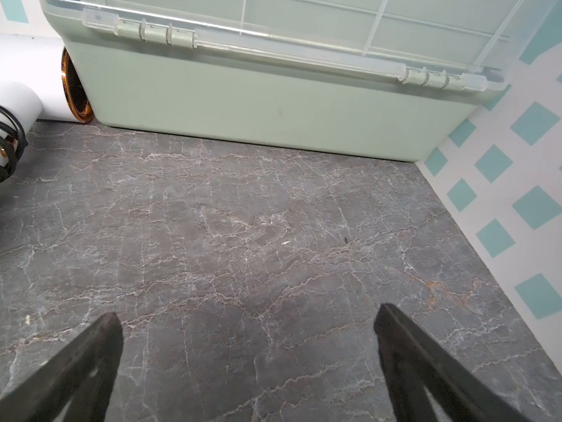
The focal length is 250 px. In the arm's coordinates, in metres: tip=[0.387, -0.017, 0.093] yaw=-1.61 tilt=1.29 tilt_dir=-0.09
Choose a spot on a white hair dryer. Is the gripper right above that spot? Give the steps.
White hair dryer: at (0, 68)
Spot straight below the gripper: (225, 386)
Error right in the image ≈ -0.218 m
Error up in the image ≈ 0.195 m
Image right, in the arm's axes = (cos(yaw), sin(yaw)) = (cos(-1.61), sin(-1.61)) = (-0.039, -0.999)
Image up, in the arm's axes = (-sin(yaw), cos(yaw)) = (0.999, -0.039)
Move = error right * image right + error up * image up = -0.218 * (-0.039, -0.999) + 0.195 * (0.999, -0.039) = (0.203, 0.210) m
New position = tip + move = (0.387, -0.017) + (0.203, 0.210) = (0.590, 0.193) m
Length of the move = sqrt(0.203^2 + 0.210^2) = 0.292 m
Lined up (within 0.02 m)? 0.292 >= 0.02, so no
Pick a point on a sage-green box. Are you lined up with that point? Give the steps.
Sage-green box: at (279, 95)
Spot straight below the gripper: (225, 386)
Error right in the image ≈ 0.032 m
Error up in the image ≈ 0.199 m
Image right, in the arm's axes = (cos(yaw), sin(yaw)) = (cos(-1.61), sin(-1.61)) = (-0.039, -0.999)
Image up, in the arm's axes = (-sin(yaw), cos(yaw)) = (0.999, -0.039)
Move = error right * image right + error up * image up = 0.032 * (-0.039, -0.999) + 0.199 * (0.999, -0.039) = (0.198, -0.040) m
New position = tip + move = (0.387, -0.017) + (0.198, -0.040) = (0.585, -0.057) m
Length of the move = sqrt(0.198^2 + (-0.040)^2) = 0.202 m
Lined up (within 0.02 m)? 0.202 >= 0.02, so no
